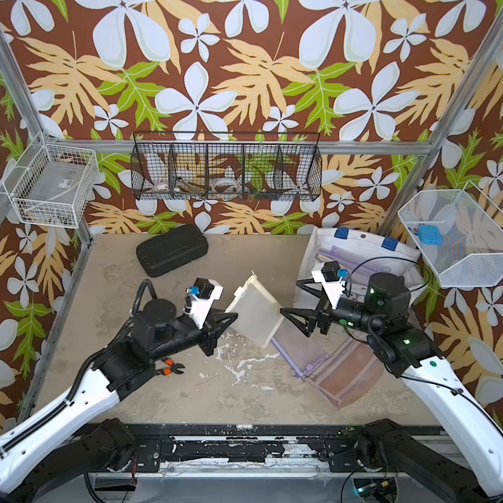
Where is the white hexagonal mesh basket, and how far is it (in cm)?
(479, 247), 78.7 cm
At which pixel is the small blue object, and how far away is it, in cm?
(428, 234), 87.3 cm
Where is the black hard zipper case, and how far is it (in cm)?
(188, 241), 114.6 cm
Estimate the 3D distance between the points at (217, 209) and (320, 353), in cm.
61.8
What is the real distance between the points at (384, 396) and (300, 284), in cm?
43.4
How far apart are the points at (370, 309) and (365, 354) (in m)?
0.421
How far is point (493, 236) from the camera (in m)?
0.749
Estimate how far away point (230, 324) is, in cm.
65.6
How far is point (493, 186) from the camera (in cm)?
75.4
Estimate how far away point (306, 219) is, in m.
1.209
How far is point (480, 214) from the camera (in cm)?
78.5
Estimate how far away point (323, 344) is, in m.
0.952
